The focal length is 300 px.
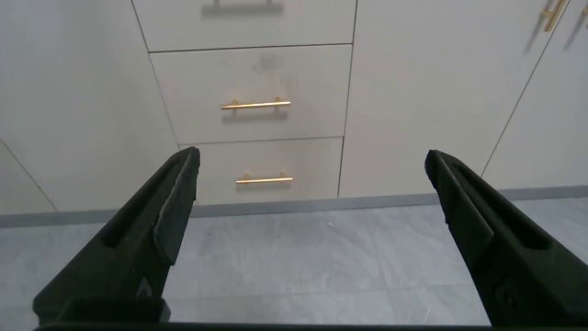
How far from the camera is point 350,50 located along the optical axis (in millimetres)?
601

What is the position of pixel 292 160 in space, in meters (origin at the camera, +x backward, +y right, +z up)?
(-0.792, -0.001, 0.016)

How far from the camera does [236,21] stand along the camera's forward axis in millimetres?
555

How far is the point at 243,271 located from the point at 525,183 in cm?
90.1

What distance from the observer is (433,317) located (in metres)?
0.732

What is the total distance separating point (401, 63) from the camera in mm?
629

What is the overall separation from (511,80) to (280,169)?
58.7 cm

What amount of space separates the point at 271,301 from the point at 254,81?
1.806 feet

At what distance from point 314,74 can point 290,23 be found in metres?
0.115

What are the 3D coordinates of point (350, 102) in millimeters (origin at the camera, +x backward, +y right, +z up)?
(-684, 131, 146)

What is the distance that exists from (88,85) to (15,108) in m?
0.194

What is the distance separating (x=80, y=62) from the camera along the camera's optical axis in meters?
0.599

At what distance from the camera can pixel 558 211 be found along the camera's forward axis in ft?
3.129

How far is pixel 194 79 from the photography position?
62.8cm

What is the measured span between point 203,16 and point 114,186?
0.565 meters

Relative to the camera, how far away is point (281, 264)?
849mm

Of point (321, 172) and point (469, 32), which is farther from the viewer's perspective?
point (321, 172)

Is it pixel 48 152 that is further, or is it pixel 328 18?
pixel 48 152

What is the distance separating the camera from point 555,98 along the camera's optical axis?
0.723 metres

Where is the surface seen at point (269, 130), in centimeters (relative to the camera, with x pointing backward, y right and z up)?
(-72.2, -5.6, 8.7)
